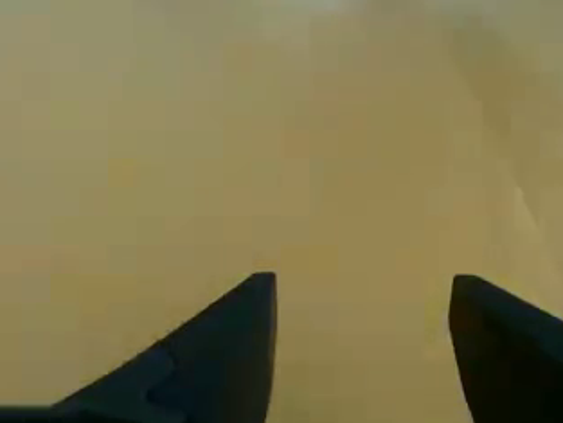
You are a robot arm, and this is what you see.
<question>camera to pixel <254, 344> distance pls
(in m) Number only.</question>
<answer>0.082</answer>
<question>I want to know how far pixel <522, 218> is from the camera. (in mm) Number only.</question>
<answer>177</answer>
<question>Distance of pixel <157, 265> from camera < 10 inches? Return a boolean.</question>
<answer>True</answer>
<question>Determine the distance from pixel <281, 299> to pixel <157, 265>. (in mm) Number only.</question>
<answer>33</answer>
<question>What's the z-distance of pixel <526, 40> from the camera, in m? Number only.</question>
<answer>0.230</answer>
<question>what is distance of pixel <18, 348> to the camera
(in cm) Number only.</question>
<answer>13.7</answer>
